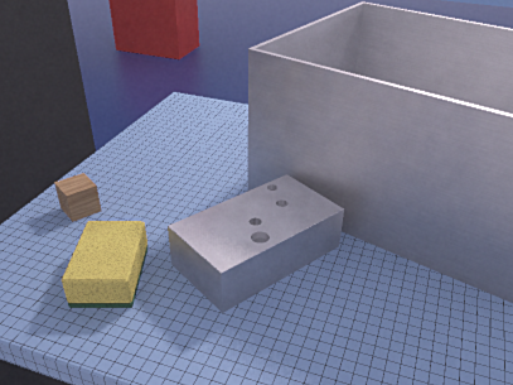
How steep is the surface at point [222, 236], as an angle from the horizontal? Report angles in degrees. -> 0
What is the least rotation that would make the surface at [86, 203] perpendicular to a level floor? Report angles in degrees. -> 0
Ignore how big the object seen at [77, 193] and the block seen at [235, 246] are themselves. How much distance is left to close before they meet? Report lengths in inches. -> 5.5
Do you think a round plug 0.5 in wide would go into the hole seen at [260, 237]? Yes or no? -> yes
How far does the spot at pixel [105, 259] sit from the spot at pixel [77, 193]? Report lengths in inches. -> 5.3
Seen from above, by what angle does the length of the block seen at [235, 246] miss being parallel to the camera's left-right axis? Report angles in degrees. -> 40
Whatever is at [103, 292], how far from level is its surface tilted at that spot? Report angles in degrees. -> 90
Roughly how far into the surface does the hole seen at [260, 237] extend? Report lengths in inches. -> 0.3
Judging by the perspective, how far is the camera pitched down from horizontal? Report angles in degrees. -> 33
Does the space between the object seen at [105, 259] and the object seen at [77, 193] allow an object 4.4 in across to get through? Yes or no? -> no
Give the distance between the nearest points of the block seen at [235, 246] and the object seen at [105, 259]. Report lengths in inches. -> 1.2
